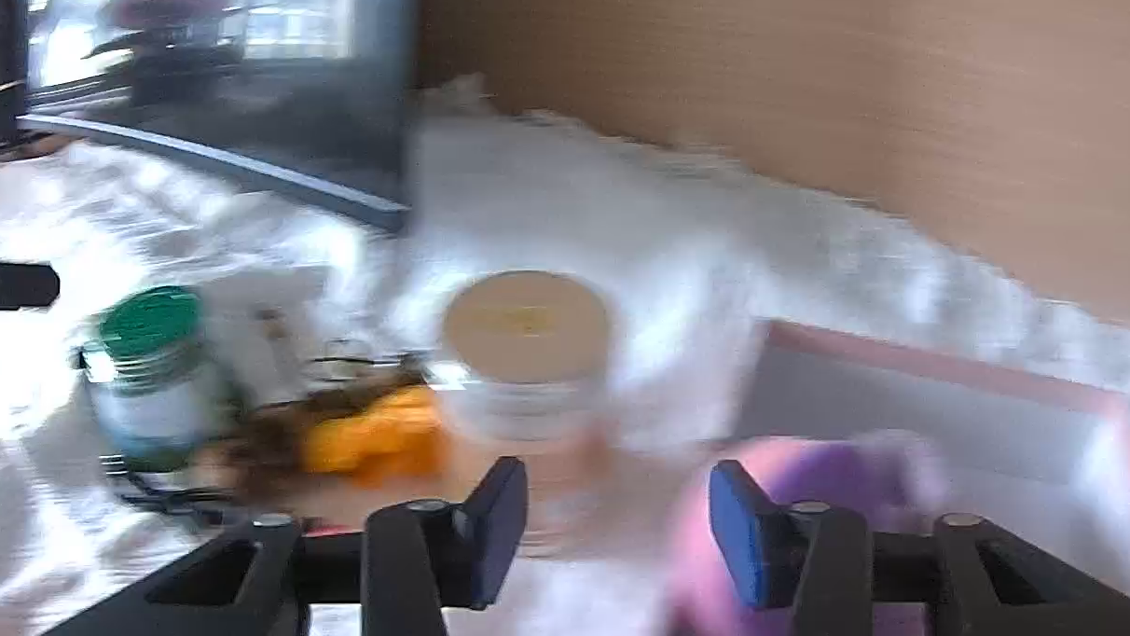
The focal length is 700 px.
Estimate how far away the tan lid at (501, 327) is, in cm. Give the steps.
Physical span ≈ 6.3 cm
Endpoints: (442, 327), (610, 327)
Span in the image = 610 - 442 = 168 px
Distance = focal length × physical span / span in the image = 700 × 6.3 / 168 = 26.2 cm
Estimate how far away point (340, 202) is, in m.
0.375
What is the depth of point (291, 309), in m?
0.414
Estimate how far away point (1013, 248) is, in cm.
34.5
